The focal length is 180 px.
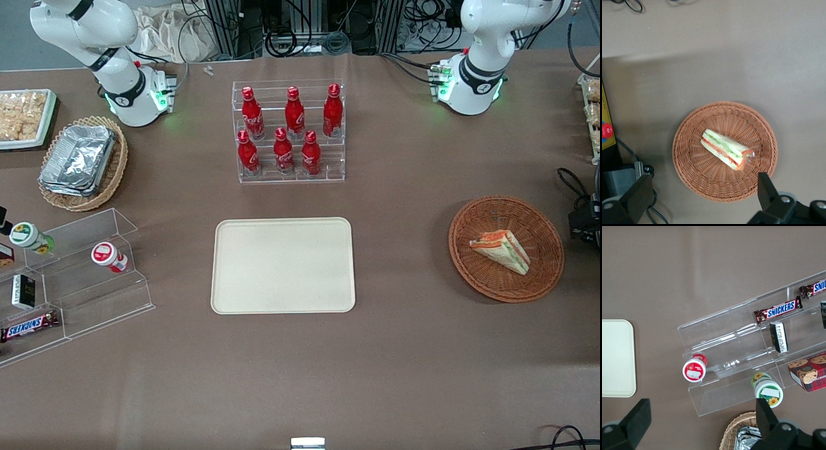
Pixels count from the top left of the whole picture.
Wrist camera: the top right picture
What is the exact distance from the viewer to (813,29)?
491 millimetres

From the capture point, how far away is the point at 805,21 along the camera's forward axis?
49.1 centimetres

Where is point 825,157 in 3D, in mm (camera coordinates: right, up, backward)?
(347, -142, -531)

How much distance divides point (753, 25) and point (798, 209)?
20.16 inches

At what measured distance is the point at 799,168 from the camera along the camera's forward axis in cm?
54.3

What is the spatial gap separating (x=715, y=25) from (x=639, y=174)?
1.530 ft

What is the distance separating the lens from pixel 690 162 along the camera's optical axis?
0.549 m

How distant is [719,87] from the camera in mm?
536

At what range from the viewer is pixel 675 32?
0.529 m

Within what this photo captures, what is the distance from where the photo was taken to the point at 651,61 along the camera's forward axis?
54.5cm

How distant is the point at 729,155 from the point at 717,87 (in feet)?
0.660

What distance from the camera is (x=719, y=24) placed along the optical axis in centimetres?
51.5

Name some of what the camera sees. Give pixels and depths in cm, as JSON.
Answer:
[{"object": "red button", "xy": [605, 130], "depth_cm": 52.2}, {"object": "round reddish-brown basket", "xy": [720, 184], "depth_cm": 55.0}, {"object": "sandwich", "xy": [726, 149], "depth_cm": 45.8}]

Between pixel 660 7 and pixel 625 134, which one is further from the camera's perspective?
pixel 625 134

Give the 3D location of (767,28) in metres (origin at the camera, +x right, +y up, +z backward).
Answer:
(0.153, 0.238, -0.503)

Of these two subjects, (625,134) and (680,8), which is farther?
(625,134)

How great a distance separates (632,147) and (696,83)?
0.932 feet
